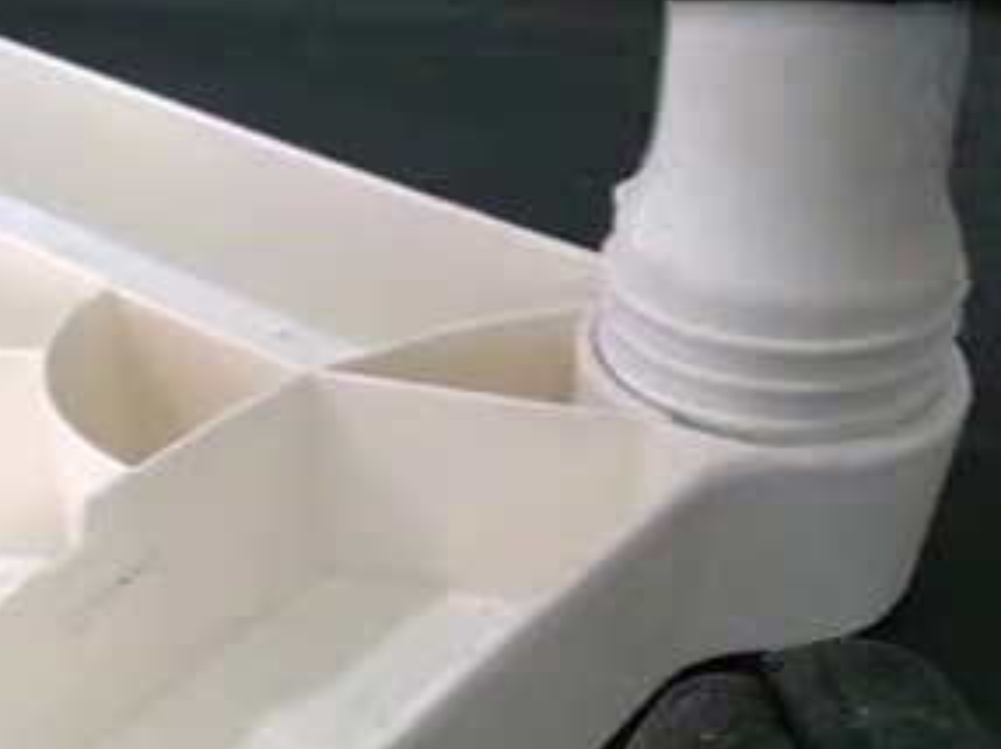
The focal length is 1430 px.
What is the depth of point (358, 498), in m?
0.206
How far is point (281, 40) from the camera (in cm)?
40.6
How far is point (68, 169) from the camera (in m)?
0.277
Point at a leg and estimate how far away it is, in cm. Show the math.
Pixel: (785, 351)
Edge pixels: (614, 222), (957, 222)
Apparent size = 957 - 614 = 343 px
Physical size ~ 4.6 cm
Depth = focal length * physical size / apparent size = 1430 * 4.6 / 343 = 19.2 cm
